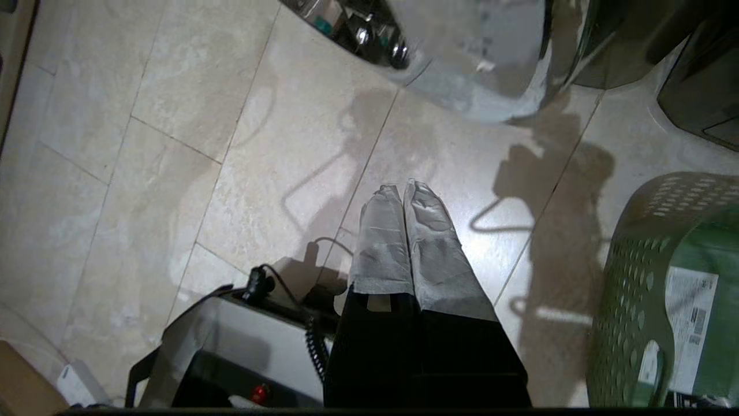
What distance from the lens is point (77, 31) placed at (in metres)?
1.030

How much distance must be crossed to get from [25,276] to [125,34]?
808 millimetres

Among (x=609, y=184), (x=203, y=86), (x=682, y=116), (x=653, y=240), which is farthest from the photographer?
(x=203, y=86)

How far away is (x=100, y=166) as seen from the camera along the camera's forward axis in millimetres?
1009

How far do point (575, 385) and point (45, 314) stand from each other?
140.4cm

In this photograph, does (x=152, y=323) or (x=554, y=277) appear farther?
(x=152, y=323)

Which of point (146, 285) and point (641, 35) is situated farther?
point (146, 285)

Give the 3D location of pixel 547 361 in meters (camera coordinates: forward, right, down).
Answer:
(0.627, 0.310, 0.265)

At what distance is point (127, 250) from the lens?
0.980 metres

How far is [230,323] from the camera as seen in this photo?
54.6 centimetres

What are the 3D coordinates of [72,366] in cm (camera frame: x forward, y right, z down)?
(106.2, -84.7, 45.8)

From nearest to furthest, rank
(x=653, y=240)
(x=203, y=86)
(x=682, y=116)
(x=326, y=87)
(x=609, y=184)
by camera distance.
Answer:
1. (x=653, y=240)
2. (x=682, y=116)
3. (x=609, y=184)
4. (x=326, y=87)
5. (x=203, y=86)

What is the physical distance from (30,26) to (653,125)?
159.7cm

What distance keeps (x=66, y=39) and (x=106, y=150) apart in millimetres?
352

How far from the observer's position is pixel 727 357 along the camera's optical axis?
0.530 metres

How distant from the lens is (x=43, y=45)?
107.6 cm

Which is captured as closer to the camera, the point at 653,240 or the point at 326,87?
the point at 653,240

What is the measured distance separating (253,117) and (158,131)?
0.291 metres

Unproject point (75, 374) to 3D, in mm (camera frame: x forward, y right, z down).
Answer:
(1051, -829, 477)

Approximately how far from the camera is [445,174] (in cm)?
68.5

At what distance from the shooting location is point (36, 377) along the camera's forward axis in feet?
3.626

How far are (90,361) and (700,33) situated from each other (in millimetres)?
1478

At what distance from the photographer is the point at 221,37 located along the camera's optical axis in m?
0.865
